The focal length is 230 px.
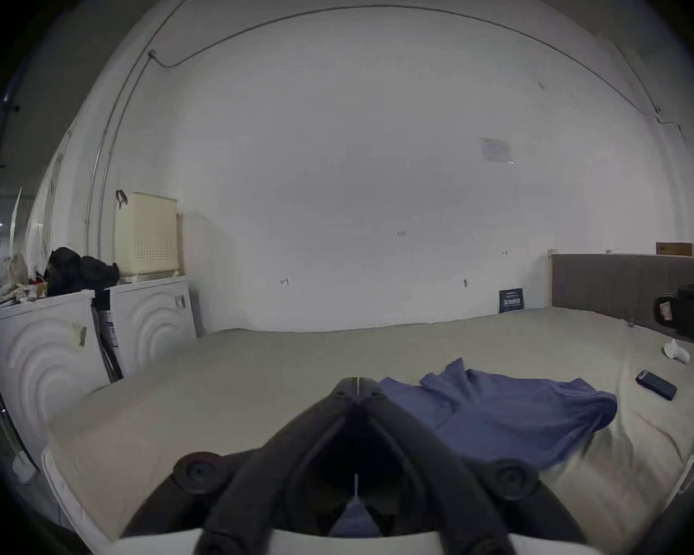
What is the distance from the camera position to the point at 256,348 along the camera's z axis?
35.03 inches

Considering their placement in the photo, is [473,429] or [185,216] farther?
[185,216]

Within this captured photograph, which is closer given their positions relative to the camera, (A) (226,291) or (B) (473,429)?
(B) (473,429)

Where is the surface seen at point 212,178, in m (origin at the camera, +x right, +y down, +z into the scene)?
(-0.879, -0.649, 1.234)

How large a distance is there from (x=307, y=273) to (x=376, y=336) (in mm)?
505

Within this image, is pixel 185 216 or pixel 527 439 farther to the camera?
pixel 185 216

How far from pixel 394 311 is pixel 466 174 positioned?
2.921 feet

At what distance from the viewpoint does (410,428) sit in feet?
0.21

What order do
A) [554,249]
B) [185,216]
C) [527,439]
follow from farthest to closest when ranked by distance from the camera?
[185,216]
[554,249]
[527,439]

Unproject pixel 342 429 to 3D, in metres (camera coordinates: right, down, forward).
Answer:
(-0.003, 0.060, 0.076)

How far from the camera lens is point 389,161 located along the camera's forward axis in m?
1.13

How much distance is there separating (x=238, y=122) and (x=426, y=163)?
4.114 ft

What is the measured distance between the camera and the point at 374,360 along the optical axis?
2.309 ft

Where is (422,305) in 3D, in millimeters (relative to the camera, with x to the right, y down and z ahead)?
(404, 146, 1159)

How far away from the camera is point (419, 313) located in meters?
1.16

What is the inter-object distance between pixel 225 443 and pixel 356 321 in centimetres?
92.2

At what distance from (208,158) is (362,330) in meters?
1.48

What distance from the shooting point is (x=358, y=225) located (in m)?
1.17

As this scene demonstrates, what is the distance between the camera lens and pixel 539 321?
2.610ft

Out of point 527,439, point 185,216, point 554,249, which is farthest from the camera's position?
point 185,216

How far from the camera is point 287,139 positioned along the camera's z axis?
1.17m

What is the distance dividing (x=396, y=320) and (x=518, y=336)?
0.63m

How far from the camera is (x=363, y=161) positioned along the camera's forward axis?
1.15 m
